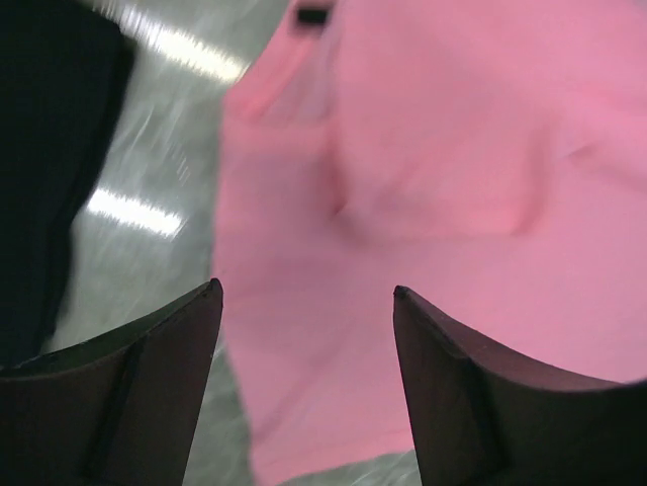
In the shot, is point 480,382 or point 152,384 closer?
point 480,382

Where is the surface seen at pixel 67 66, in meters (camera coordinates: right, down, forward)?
(-0.131, -0.092, 0.201)

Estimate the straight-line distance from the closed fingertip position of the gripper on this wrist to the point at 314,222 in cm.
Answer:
13.5

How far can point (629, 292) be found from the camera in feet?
1.213

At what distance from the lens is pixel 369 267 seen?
0.985 ft

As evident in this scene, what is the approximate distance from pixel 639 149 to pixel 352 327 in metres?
0.279

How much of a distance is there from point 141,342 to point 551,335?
0.378 m

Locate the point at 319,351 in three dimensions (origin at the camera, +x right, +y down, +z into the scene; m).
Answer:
(-0.002, 0.084, 0.312)

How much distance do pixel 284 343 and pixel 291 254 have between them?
7.1 centimetres

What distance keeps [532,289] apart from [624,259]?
0.325 feet

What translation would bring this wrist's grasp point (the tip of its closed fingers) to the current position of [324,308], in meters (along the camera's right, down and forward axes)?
(0.007, 0.030, 0.152)

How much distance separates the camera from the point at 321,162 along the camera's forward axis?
26.9 centimetres

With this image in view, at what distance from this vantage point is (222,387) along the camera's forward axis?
301 mm

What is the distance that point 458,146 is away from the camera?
0.913ft

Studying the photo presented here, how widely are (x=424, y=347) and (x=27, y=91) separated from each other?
232 mm

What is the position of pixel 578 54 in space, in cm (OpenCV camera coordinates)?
(19.0, -14.2, 29.0)

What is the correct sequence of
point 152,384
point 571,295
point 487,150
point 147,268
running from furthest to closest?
point 571,295 > point 487,150 > point 147,268 > point 152,384

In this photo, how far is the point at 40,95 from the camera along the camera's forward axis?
0.672 feet

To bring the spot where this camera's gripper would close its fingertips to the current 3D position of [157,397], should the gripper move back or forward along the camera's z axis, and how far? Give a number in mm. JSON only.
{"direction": "back", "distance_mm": 55}

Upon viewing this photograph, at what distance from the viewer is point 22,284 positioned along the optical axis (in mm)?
232

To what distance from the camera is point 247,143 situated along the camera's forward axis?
25.3 centimetres

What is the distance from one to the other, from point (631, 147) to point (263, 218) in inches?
11.98

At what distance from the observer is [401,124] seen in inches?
10.48

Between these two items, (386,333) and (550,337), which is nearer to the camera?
(386,333)

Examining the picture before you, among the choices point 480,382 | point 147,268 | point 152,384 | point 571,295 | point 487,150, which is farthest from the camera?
point 571,295

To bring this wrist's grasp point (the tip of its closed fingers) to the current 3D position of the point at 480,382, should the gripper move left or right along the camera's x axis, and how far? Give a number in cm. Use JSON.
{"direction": "right", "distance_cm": 3.3}

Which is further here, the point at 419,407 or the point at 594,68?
the point at 594,68
